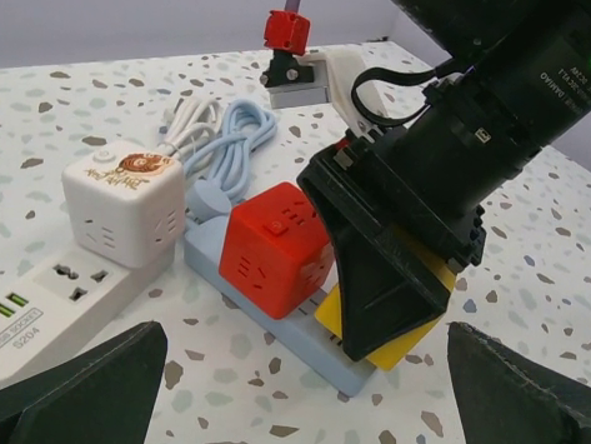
Q: As seen in the photo, which lies farther from the camera: the spot at pixel column 123, row 275 or the spot at pixel column 395, row 106?
A: spot at pixel column 395, row 106
Q: Say which is more distant from the camera: the spot at pixel column 420, row 228 or the spot at pixel column 215, row 419.
A: spot at pixel column 215, row 419
Q: In this image, is the pale blue power strip at column 299, row 345 over 60 centimetres away from the camera?
A: No.
Q: Which lies at the greater depth: the spot at pixel column 83, row 365 or the spot at pixel column 372, row 387?
A: spot at pixel column 372, row 387
Q: is the camera less than 20 centimetres away from the spot at pixel column 26, row 227
A: No.
